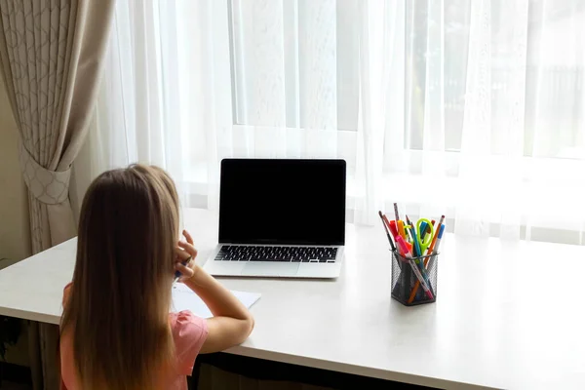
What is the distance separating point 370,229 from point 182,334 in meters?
0.83

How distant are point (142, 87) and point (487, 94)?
1.00 metres

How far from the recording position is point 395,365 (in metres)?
1.25

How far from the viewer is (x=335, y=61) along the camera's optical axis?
2035 mm

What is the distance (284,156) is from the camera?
2141 millimetres

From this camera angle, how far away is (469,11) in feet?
6.18

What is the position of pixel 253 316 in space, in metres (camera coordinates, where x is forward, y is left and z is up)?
(1.45, 0.08, -0.24)

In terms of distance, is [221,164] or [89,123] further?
[89,123]

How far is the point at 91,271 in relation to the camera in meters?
1.19

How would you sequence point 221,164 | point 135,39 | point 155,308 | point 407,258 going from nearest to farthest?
point 155,308 < point 407,258 < point 221,164 < point 135,39

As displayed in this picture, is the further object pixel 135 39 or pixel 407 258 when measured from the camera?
pixel 135 39

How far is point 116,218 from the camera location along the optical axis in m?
1.18

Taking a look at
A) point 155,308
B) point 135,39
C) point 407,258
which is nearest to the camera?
point 155,308

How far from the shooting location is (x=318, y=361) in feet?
4.22

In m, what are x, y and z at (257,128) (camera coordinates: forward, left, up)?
(2.15, 0.10, 0.19)

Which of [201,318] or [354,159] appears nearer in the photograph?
[201,318]

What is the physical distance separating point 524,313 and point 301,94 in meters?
0.93

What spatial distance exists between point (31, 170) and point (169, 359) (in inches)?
49.3

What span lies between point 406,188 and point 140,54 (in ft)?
2.86

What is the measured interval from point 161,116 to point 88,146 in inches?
10.9

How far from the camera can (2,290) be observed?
5.28 feet

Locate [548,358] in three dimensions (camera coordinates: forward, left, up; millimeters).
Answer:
(1271, -437, -279)

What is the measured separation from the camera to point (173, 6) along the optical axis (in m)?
2.16
